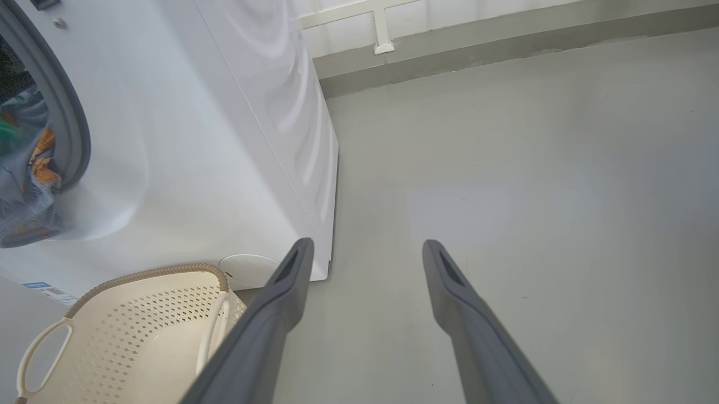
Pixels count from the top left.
Query: Is the basket at [140, 276] further away from the camera than the surface at [245, 196]?
Result: yes
Query: What's the range from the camera to the grey gasket? Use a full sentence.
Result: The grey gasket lies at roughly 25.2 cm from the camera.
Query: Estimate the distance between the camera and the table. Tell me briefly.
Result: No table in view, so I can't say.
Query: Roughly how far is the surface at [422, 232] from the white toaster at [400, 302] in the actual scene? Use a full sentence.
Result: I can't answer that: there isn't a white toaster in the photo.
